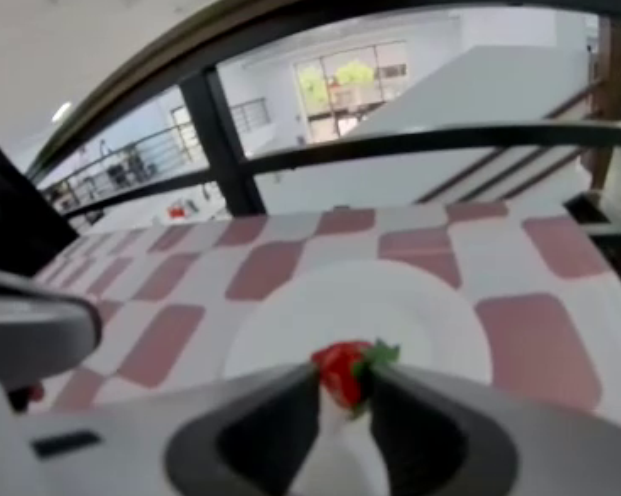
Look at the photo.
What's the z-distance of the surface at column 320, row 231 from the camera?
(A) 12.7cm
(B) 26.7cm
(B)
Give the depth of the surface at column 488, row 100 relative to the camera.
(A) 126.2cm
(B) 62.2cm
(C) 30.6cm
(A)
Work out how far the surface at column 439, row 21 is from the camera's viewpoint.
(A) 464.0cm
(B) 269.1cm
(A)
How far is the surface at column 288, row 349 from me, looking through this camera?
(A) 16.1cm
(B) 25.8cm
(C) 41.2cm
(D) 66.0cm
(A)
